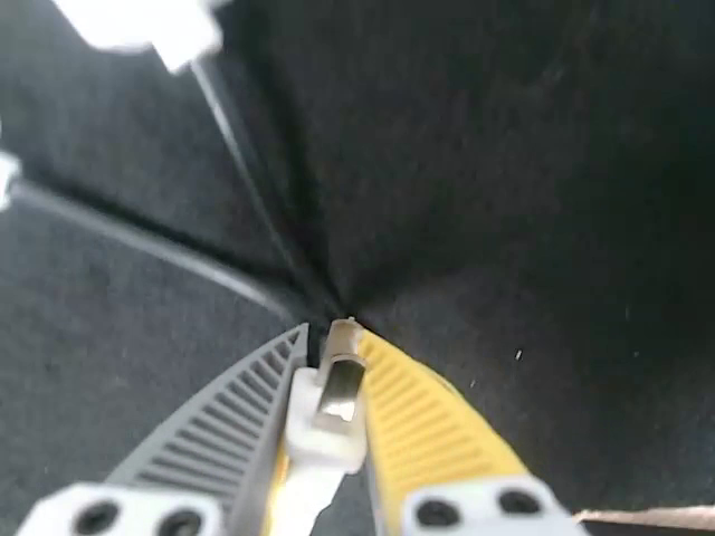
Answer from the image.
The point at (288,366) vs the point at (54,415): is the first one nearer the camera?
yes

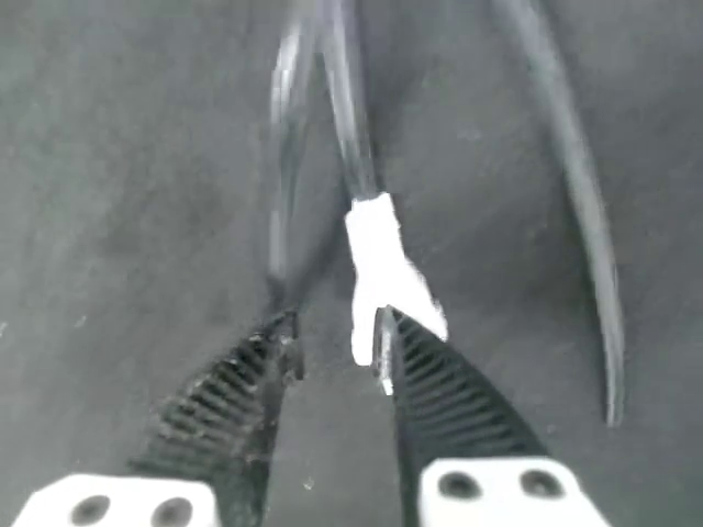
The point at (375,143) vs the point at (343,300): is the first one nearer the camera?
yes

